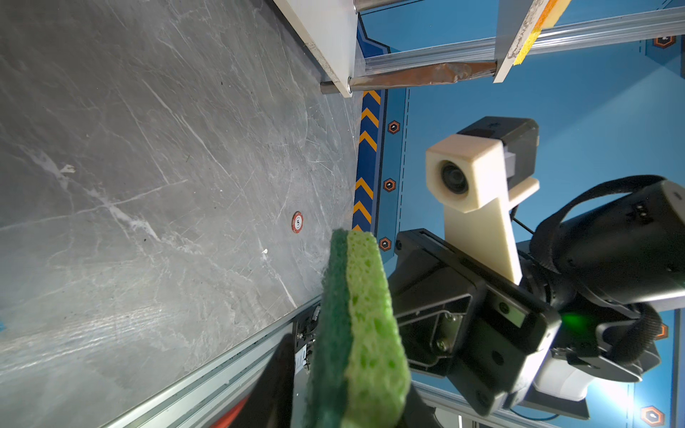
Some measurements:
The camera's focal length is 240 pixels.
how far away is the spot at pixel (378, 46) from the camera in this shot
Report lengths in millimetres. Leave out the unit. 824
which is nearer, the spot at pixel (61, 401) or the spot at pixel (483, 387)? spot at pixel (483, 387)
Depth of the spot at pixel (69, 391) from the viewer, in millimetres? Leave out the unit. 183
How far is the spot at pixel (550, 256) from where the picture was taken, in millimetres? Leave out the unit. 172
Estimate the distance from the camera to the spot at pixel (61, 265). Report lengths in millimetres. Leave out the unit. 174
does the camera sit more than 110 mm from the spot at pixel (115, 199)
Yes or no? yes
